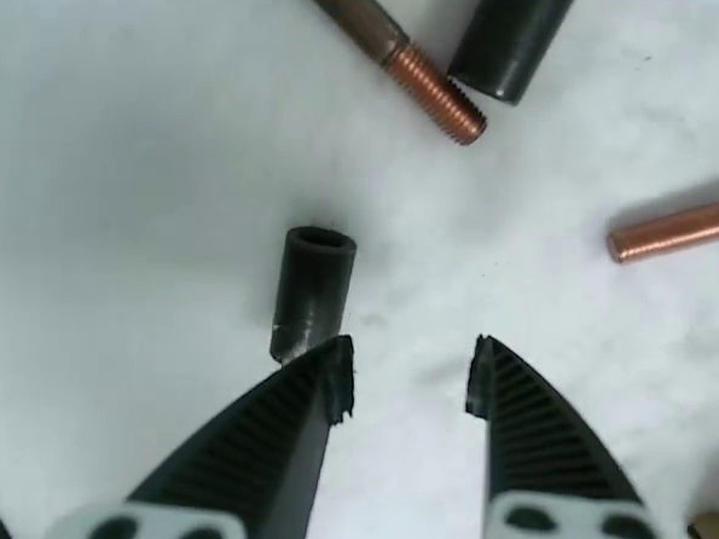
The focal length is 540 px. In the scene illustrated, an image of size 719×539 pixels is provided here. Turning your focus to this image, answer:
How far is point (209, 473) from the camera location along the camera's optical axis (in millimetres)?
89

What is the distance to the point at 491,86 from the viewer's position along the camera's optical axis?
12.0cm

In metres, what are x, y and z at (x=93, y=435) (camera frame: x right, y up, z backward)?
(-0.080, -0.050, -0.168)

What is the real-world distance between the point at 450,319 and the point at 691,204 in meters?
0.070

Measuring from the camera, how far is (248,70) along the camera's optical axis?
131 millimetres

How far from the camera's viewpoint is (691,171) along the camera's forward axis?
0.138 meters

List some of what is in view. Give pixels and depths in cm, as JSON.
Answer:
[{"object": "black sleeve", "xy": [311, 293], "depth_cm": 13.5}]

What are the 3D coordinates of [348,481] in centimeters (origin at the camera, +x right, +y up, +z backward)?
(-0.3, -6.7, -17.3)

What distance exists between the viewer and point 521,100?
0.435 feet

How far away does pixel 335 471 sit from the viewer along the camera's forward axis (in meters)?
0.172

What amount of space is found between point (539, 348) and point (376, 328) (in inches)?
1.88

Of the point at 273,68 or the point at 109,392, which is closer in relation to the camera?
the point at 273,68

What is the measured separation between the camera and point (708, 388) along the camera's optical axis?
0.161 meters

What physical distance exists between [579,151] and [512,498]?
0.305 ft

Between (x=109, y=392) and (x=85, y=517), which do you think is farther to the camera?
(x=109, y=392)

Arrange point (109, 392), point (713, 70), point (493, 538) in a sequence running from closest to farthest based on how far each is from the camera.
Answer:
point (493, 538) → point (713, 70) → point (109, 392)

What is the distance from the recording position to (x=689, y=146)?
0.136 meters

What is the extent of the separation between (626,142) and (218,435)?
11.7 cm
